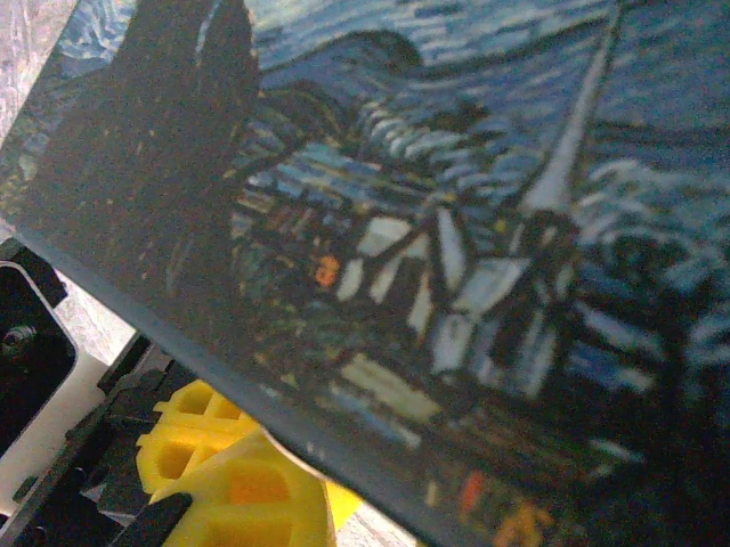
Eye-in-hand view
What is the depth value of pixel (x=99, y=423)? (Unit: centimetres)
~13.8 cm
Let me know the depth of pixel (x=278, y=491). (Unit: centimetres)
~6.7 cm
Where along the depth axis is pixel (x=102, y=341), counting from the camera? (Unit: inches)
~16.3 in
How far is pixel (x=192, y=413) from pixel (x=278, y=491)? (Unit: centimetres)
~8.2 cm
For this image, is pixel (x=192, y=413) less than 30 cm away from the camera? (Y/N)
Y
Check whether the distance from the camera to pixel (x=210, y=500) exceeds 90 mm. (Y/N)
N
